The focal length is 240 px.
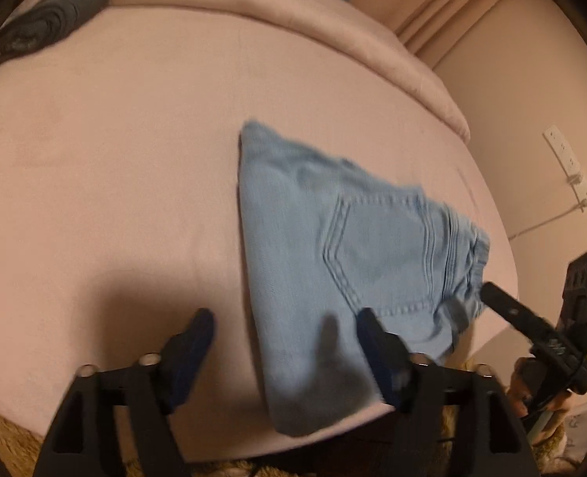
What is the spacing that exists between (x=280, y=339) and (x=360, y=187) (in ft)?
0.443

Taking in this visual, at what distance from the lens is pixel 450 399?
2.40 inches

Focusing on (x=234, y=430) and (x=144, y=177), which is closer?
(x=234, y=430)

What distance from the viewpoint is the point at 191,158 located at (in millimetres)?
164

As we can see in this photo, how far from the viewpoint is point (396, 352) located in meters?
0.080

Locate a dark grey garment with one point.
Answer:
(49, 18)

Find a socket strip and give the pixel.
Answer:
(568, 167)

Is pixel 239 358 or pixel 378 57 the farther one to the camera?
pixel 378 57

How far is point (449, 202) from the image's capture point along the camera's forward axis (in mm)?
367

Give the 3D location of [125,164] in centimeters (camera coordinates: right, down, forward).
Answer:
(-11.7, -5.4, 13.7)

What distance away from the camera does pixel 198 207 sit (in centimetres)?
15.2

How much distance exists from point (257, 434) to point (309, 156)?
0.202 meters

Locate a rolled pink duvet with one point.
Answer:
(327, 30)

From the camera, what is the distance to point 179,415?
3.80 inches

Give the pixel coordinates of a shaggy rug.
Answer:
(10, 441)

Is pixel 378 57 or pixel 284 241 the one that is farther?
pixel 378 57

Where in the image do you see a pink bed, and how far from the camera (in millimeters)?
(112, 156), 133 millimeters

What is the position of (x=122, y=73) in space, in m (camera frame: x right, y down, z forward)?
(-0.176, -0.176, 0.162)

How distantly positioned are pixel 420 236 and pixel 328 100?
22.3cm

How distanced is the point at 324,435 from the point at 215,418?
0.078m

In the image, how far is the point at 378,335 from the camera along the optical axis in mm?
94

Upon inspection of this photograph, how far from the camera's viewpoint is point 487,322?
1.019ft
